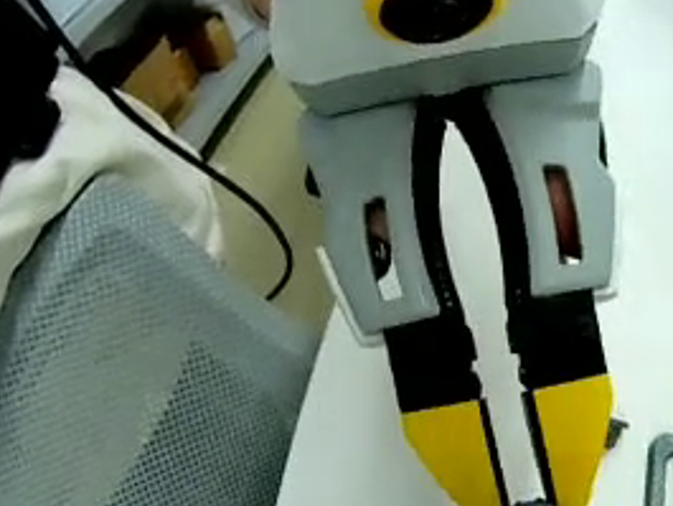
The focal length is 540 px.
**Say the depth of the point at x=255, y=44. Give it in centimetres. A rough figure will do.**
About 196 centimetres

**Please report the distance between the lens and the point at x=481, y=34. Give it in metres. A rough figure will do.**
About 0.11 metres

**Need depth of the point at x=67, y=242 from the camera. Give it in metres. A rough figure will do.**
About 0.24 metres

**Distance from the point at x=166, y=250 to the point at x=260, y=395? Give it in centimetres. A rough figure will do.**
About 10 centimetres

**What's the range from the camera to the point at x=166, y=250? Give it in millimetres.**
About 267 millimetres

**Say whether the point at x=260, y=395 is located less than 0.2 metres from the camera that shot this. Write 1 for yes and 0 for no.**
0

